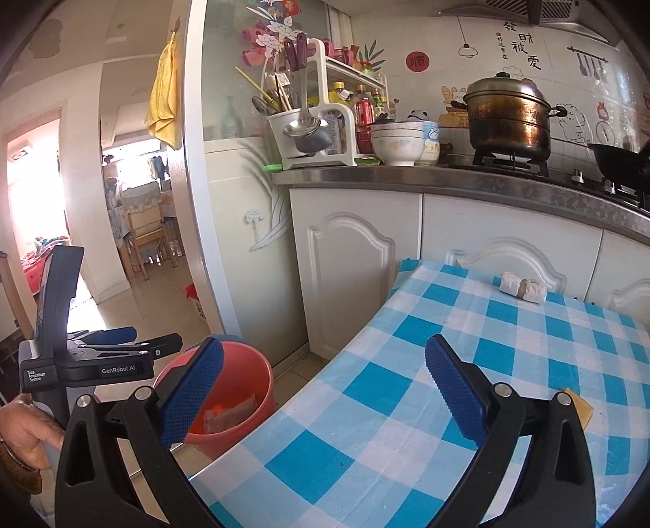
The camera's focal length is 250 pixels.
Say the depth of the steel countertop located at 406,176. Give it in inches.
18.3 inches

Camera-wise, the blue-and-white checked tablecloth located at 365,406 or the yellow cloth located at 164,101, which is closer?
the blue-and-white checked tablecloth

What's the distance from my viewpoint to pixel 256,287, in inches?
32.1 inches

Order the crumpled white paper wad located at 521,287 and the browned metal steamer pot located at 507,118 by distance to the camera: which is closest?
the crumpled white paper wad

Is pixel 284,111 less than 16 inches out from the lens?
no

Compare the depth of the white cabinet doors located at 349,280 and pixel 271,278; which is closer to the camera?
the white cabinet doors located at 349,280

